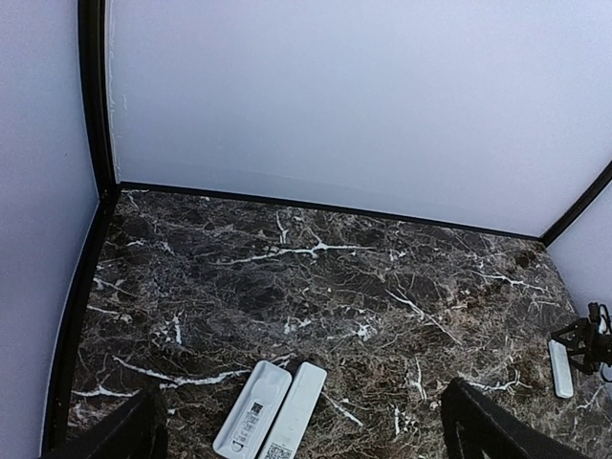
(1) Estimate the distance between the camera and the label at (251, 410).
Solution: Around 13.1 inches.
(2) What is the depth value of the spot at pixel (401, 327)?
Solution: Somewhere near 19.3 inches.
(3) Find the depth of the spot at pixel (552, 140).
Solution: Roughly 22.0 inches from the viewpoint.
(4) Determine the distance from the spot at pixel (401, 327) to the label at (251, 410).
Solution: Approximately 10.8 inches.
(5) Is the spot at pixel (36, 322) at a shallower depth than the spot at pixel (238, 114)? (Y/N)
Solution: Y
